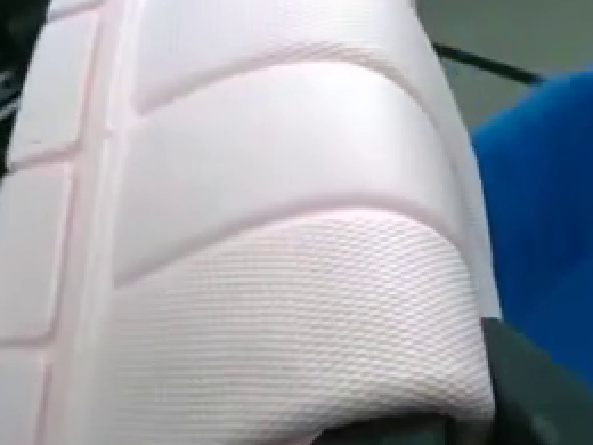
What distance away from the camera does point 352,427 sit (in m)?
0.071

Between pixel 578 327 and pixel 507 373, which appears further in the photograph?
pixel 578 327

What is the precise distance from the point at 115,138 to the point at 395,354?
0.152 ft

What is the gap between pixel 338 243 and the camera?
0.266ft

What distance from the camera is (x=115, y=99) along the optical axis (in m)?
0.100

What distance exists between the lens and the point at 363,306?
0.077m

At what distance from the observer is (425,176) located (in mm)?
88

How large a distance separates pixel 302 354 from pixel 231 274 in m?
0.013

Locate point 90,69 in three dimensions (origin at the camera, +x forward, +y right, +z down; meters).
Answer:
(0.104, -0.027, -0.020)

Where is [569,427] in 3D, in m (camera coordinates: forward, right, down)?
(0.069, 0.026, 0.020)

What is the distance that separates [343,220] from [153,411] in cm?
2.8

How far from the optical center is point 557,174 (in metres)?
0.676

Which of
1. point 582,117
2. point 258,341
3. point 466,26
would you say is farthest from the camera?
point 466,26

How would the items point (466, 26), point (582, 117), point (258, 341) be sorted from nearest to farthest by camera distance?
point (258, 341) → point (582, 117) → point (466, 26)

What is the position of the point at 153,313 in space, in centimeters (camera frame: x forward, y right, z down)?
(8.5, -1.5, 1.0)

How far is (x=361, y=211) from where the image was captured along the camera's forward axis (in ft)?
0.272

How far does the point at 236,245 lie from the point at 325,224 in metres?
0.010

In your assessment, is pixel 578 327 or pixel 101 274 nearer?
pixel 101 274

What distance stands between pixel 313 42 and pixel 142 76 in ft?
0.076

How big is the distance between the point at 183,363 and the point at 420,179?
0.034 meters

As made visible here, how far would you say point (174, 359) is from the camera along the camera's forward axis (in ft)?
0.267

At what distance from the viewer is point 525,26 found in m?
3.018
